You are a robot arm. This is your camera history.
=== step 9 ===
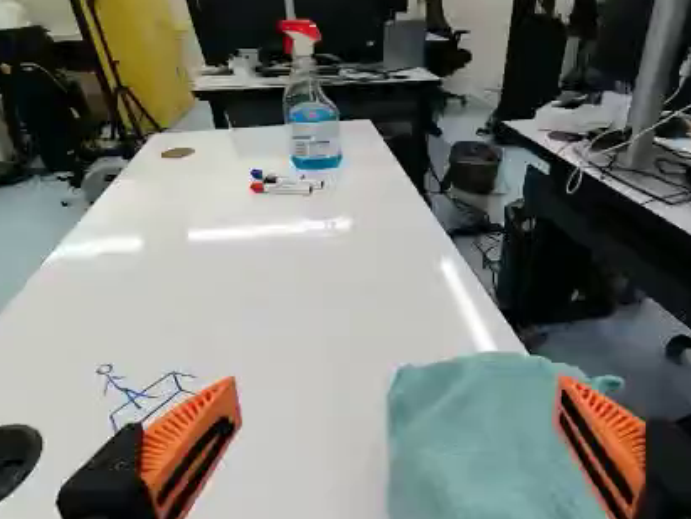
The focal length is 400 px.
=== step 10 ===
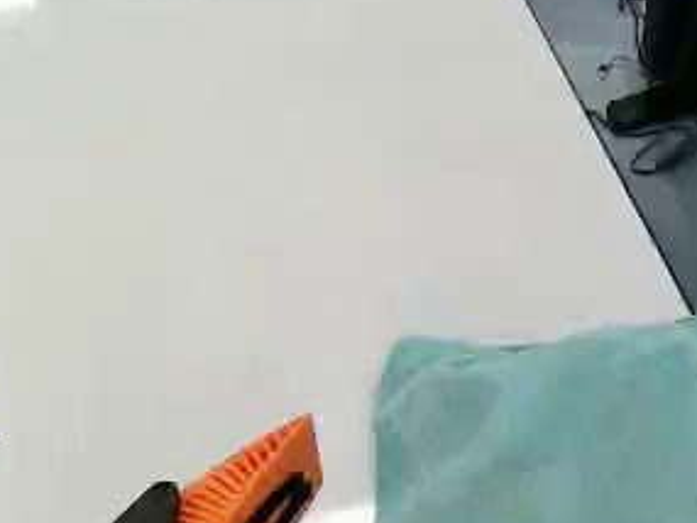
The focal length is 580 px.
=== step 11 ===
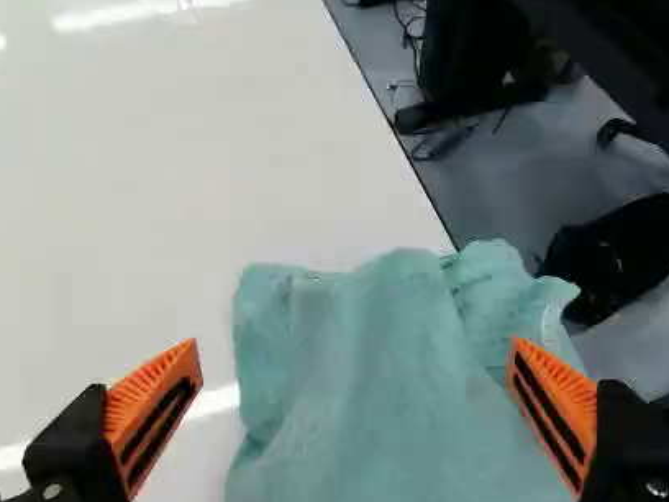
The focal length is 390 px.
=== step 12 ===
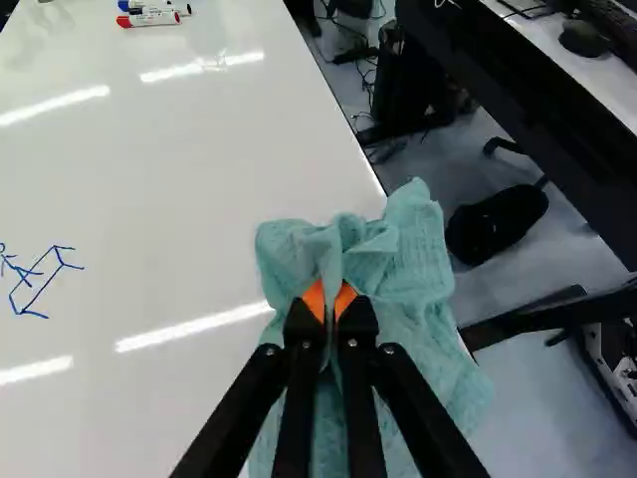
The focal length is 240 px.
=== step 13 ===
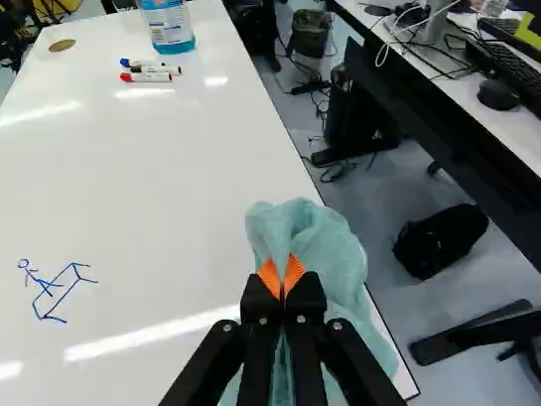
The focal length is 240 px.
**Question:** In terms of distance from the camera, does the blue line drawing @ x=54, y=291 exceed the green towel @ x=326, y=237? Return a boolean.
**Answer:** true

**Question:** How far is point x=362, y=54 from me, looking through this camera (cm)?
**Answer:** 81.5 cm

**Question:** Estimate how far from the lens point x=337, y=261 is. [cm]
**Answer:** 16.9 cm

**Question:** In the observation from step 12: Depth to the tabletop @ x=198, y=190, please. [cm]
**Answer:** 27.7 cm

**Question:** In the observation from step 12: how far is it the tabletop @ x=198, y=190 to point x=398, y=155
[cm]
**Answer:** 124.9 cm

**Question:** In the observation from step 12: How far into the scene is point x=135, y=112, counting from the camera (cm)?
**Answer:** 33.2 cm

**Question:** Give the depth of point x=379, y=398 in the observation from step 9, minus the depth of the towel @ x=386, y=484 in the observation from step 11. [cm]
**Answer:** 20.1 cm

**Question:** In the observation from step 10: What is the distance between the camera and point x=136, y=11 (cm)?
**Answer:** 50.7 cm

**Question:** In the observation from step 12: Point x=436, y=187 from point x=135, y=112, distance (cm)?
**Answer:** 122.8 cm

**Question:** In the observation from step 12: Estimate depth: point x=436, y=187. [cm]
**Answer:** 122.5 cm

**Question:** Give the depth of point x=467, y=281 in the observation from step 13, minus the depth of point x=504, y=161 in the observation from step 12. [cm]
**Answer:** -25.8 cm

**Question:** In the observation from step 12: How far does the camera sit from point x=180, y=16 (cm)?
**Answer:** 43.3 cm

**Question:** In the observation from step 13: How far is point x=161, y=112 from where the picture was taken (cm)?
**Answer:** 52.4 cm

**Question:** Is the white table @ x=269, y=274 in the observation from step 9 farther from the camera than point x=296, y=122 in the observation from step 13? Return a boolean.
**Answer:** false

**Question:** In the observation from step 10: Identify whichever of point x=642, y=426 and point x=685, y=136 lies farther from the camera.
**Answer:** point x=685, y=136

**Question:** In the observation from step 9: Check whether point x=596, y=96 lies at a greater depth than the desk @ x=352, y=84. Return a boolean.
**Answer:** false

